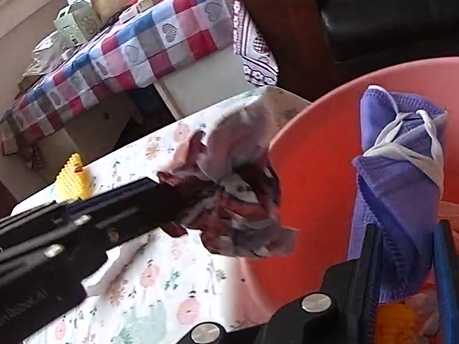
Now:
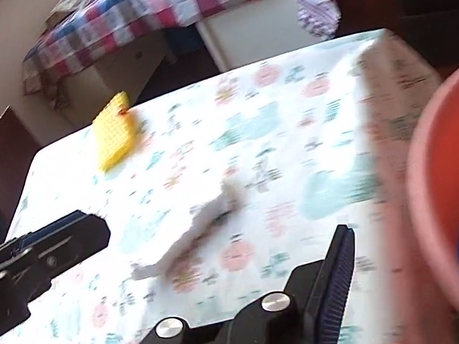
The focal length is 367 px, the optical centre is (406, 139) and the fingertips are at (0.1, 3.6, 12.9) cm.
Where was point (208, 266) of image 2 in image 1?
[131, 285]
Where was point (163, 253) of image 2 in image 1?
[101, 276]
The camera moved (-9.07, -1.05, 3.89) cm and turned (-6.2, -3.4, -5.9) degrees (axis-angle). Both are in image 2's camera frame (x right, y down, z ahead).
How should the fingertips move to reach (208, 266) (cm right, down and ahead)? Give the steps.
Match in image 1: (131, 285)
Lens distortion: too large to triangulate
Estimated depth ~ 19.7 cm
Right of the camera ~ -12.6 cm
Down from the camera ~ 8.0 cm
Offset = (right, down, depth) - fingertips = (-12.6, 8.0, 19.7) - (0.1, 3.6, 12.9) = (-12.7, 4.4, 6.8) cm
Would closing now pinch that exact spot? no
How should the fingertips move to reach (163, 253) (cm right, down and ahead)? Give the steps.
Match in image 1: (101, 276)
Lens distortion: too large to triangulate
Estimated depth ~ 19.3 cm
Right of the camera ~ -16.0 cm
Down from the camera ~ 7.5 cm
Offset = (right, down, depth) - fingertips = (-16.0, 7.5, 19.3) - (0.1, 3.6, 12.9) = (-16.1, 3.9, 6.4) cm
Would closing now pinch that exact spot? no
